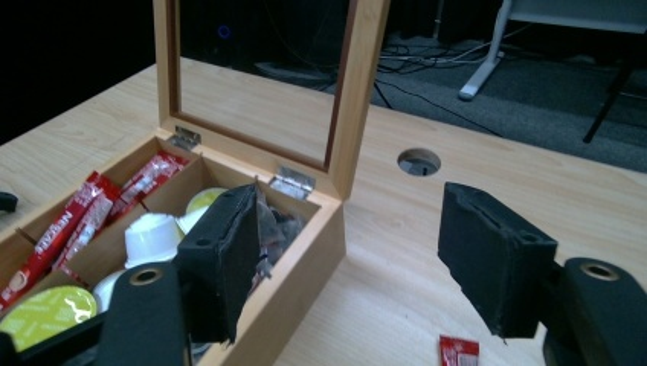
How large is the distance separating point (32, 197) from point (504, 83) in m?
1.824

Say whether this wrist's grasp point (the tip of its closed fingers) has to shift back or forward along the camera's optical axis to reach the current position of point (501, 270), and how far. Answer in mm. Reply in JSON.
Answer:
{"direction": "back", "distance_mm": 41}

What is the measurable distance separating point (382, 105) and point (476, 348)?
57.03 inches

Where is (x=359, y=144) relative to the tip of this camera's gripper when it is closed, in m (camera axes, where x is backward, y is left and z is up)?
(-0.139, -0.019, 0.036)

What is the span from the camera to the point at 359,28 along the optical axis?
0.216 metres

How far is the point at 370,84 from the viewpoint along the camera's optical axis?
23.0cm

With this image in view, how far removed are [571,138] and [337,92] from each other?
1458mm

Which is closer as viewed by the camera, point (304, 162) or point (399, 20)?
point (304, 162)

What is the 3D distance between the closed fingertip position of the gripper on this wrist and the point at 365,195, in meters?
0.249

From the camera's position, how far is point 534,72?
166.7 centimetres

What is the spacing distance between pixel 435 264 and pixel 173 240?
223 mm

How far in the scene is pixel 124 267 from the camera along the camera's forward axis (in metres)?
0.278

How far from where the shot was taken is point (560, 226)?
1.020 feet

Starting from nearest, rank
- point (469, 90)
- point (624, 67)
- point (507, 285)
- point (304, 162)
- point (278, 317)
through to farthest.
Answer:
1. point (507, 285)
2. point (278, 317)
3. point (304, 162)
4. point (624, 67)
5. point (469, 90)

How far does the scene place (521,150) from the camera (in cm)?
38.7

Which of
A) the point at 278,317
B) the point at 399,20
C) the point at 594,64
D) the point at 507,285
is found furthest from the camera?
the point at 399,20

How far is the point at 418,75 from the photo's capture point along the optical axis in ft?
5.749

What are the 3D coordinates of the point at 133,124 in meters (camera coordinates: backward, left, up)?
(-0.497, 0.285, 0.088)

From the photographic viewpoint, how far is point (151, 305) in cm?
5.7

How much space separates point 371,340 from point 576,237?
212 mm

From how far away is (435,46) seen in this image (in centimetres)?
196.7

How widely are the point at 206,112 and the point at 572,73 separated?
192.8 cm

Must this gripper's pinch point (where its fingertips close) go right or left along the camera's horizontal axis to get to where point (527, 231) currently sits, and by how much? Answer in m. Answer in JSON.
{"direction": "right", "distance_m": 0.035}

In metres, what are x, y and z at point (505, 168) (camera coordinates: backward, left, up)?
(-0.369, -0.204, 0.016)

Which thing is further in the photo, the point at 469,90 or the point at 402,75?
the point at 402,75

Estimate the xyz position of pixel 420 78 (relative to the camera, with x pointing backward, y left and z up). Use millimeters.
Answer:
(-1734, -510, 547)
